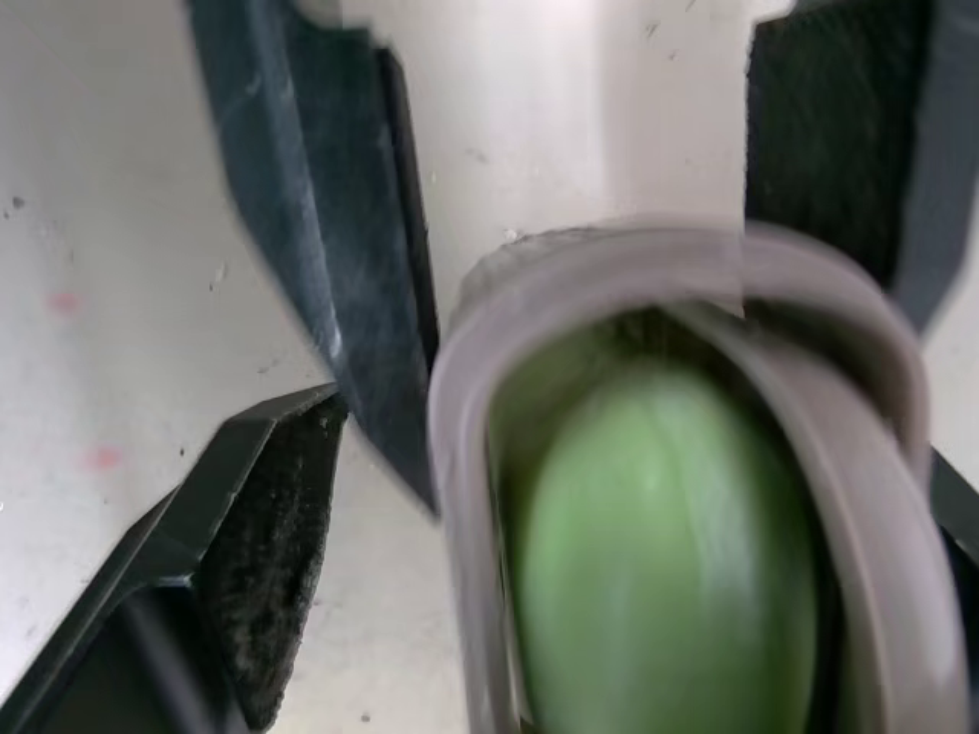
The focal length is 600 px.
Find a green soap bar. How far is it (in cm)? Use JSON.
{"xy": [664, 572], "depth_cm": 5.2}
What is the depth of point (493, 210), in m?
0.121
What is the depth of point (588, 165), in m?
0.121
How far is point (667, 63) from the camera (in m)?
0.117
